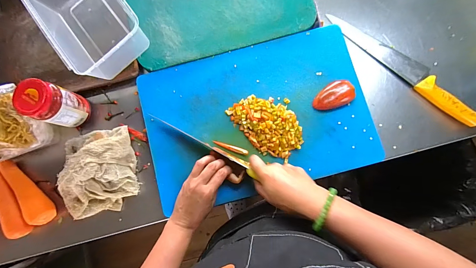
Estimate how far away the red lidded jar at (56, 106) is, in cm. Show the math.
Edges: (13, 91), (89, 115)
True size ≈ 15.4 cm
Apparent size = √((89 - 13)² + (115 - 91)²) = 80 px
Focal length ≈ 250 px
Depth = focal length · true size / apparent size = 250 · 15.4 / 80 = 48.1 cm
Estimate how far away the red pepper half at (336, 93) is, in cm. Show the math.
Edges: (312, 103), (354, 88)
True size ≈ 9.1 cm
Apparent size = √((354 - 312)² + (103 - 88)²) = 45 px
Depth = focal length · true size / apparent size = 250 · 9.1 / 45 = 50.6 cm
